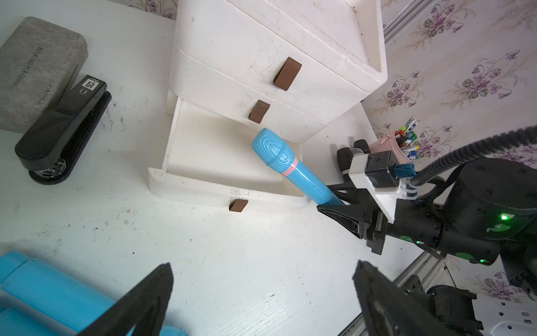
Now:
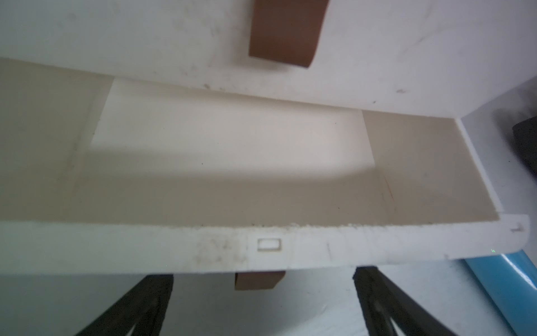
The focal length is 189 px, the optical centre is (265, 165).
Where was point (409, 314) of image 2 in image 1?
on the gripper
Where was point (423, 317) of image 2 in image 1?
on the gripper
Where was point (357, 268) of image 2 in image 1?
on the gripper
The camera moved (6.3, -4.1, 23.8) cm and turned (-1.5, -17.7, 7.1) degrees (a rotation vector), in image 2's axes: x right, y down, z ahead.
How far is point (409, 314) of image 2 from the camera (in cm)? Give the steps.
Match in image 1: it moves with the camera, so can't triangulate
Depth ≈ 6.2 cm
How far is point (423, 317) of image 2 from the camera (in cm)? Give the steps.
Match in image 1: it moves with the camera, so can't triangulate
Depth ≈ 6.0 cm
